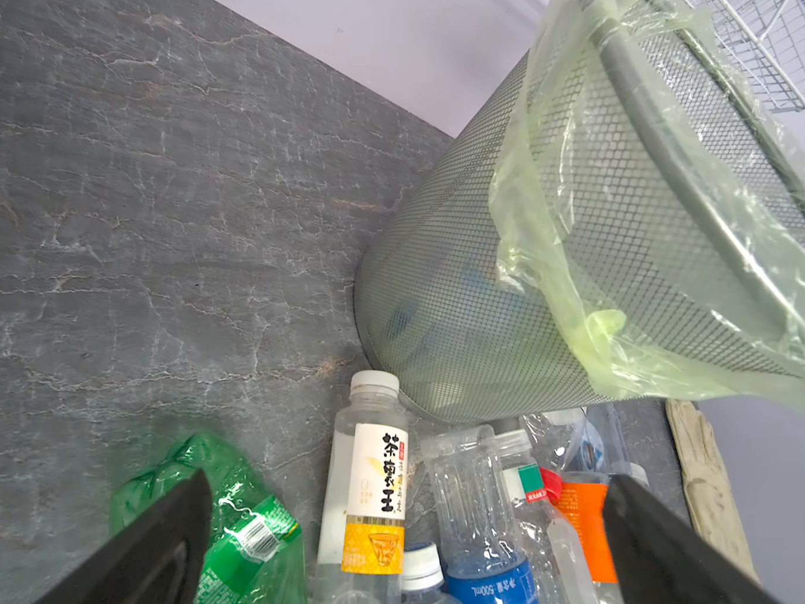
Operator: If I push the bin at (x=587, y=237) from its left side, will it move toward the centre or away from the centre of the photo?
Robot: away from the centre
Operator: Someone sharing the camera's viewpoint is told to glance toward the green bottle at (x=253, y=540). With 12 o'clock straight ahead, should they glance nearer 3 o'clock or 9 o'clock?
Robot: 9 o'clock
